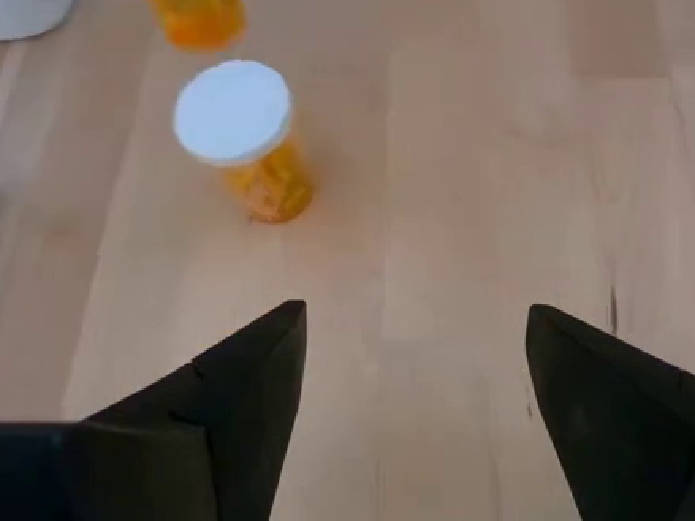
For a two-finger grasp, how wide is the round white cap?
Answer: 0.045m
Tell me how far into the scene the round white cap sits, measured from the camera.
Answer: 0.193m
